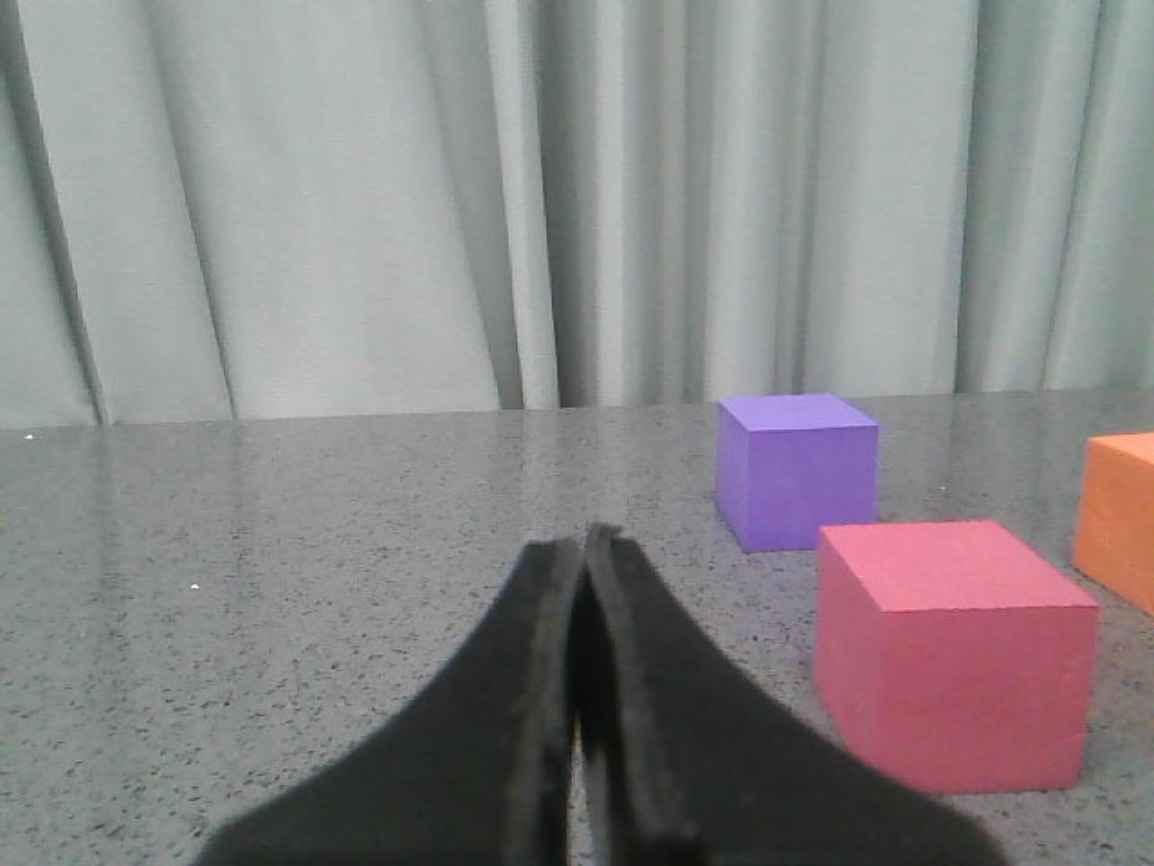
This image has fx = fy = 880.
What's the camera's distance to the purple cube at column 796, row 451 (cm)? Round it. 40 cm from the camera.
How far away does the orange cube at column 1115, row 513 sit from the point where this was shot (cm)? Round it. Approximately 37 cm.
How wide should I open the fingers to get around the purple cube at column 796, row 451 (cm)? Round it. Maybe 8 cm.
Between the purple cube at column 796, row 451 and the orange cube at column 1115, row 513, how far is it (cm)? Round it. Somewhere around 13 cm.
